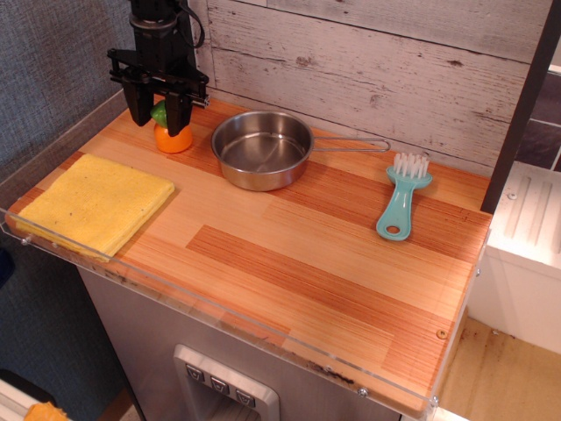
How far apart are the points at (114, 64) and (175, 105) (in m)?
0.073
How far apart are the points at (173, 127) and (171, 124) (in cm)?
0.3
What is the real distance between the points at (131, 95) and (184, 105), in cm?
5.4
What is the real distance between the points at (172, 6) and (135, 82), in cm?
8.3
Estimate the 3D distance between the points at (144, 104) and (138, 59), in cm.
5.6
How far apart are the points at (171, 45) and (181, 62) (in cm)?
2.6
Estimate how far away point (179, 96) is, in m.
0.475
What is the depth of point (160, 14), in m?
0.432
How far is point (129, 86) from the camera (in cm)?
48.9
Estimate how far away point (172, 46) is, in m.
0.464
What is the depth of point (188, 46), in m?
0.490
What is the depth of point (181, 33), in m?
0.470
